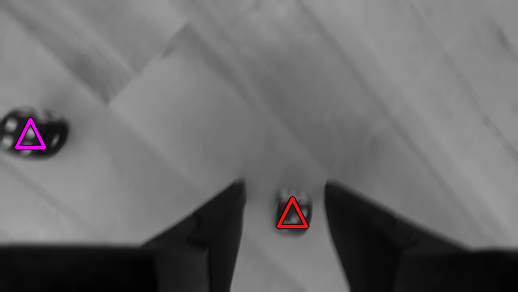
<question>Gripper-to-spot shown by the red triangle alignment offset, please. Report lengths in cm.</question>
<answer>Adjust 0.2 centimetres right and 0.5 centimetres down.</answer>
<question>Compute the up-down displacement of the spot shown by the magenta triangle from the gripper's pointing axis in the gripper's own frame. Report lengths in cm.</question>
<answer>Should be 3.0 centimetres up.</answer>
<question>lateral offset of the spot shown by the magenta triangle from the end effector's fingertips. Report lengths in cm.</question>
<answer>Around 8.6 centimetres left.</answer>
